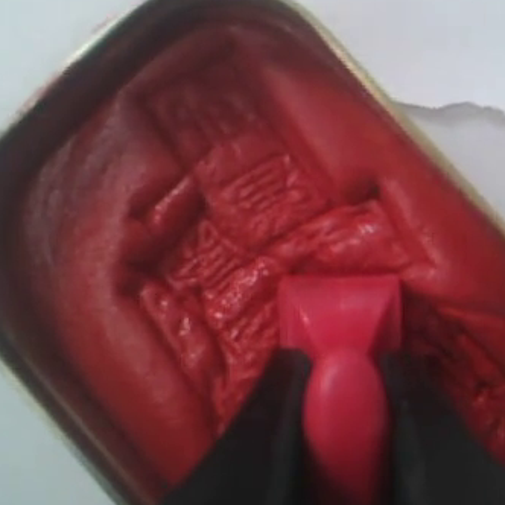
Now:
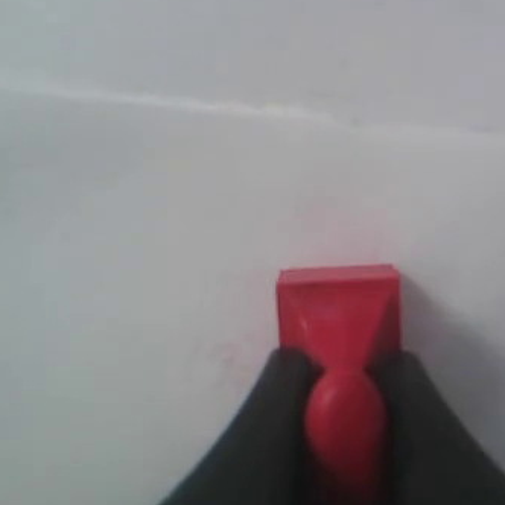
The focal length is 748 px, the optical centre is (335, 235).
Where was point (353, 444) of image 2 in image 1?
moved
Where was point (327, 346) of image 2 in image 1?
moved
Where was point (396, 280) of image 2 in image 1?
moved
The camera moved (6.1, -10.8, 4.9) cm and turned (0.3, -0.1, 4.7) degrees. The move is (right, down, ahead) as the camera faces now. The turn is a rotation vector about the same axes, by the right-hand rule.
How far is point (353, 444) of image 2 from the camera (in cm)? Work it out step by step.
In image 1: it moved, so can't triangulate
Depth by eye ≈ 9.7 cm
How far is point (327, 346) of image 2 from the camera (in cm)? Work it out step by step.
In image 1: it moved, so can't triangulate
Depth by eye ≈ 10.9 cm
